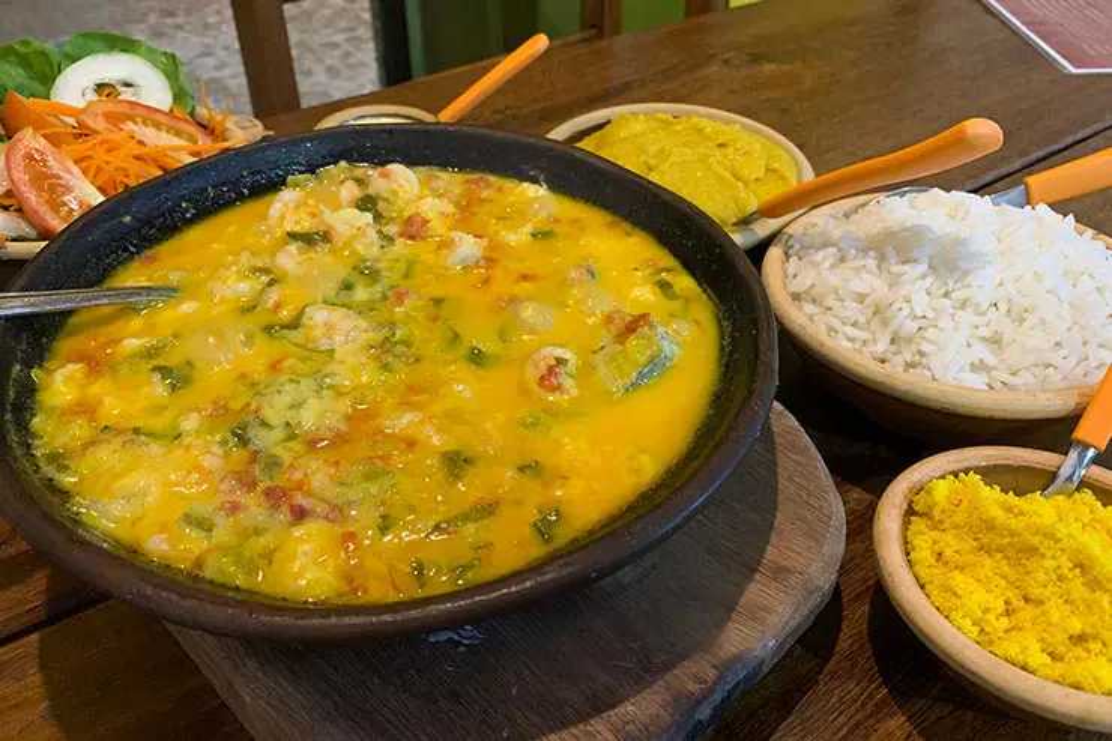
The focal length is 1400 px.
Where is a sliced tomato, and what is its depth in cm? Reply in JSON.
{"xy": [143, 122], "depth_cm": 82.7}
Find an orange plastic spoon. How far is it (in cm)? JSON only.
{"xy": [890, 167], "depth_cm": 65.3}
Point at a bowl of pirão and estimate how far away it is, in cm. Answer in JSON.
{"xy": [698, 157], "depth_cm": 76.0}
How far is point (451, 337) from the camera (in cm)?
59.6
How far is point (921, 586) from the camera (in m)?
0.549
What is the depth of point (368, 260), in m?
0.635
